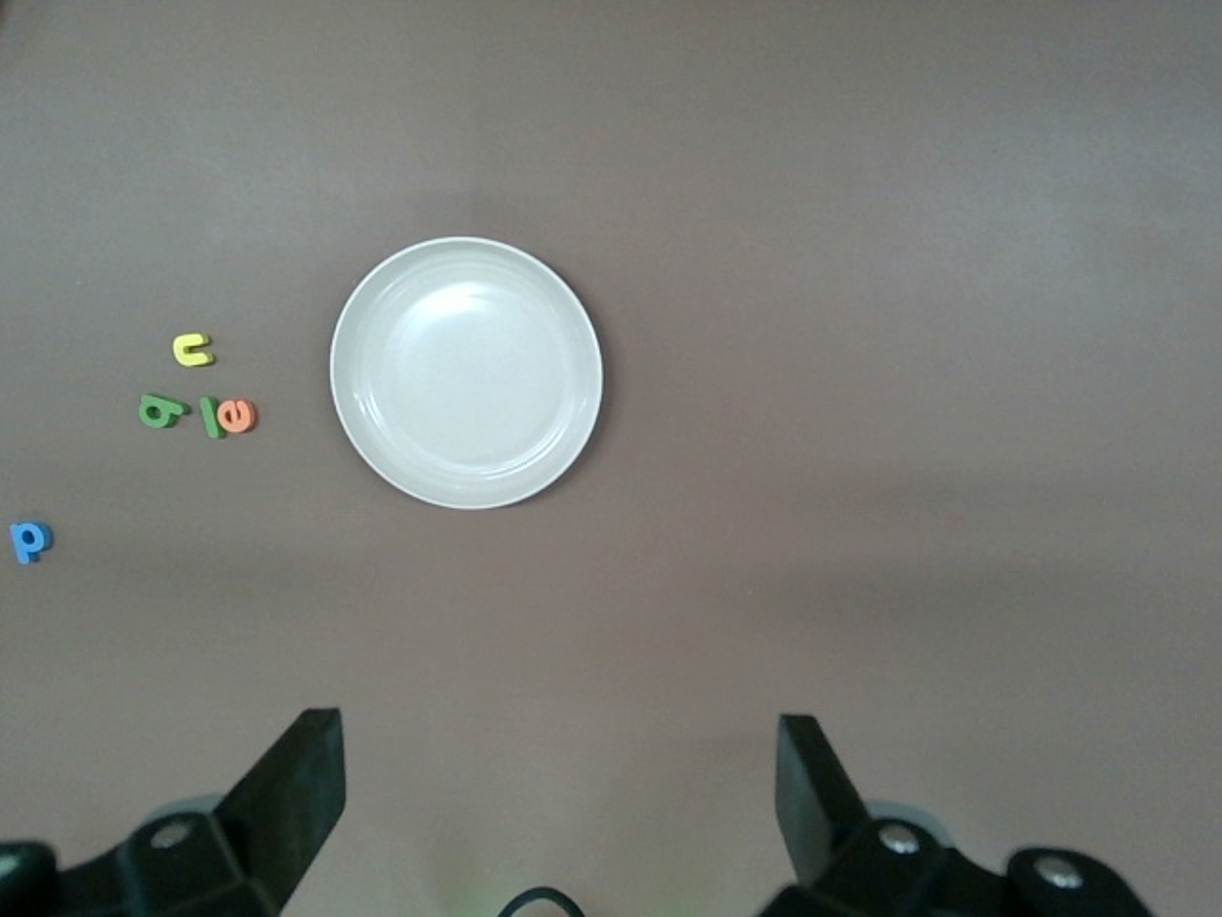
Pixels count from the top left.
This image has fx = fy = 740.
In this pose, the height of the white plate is two centimetres.
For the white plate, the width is twenty centimetres.
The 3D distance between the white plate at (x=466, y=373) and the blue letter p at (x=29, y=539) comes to thirty-nine centimetres.
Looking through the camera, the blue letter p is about fifty-nine centimetres away.
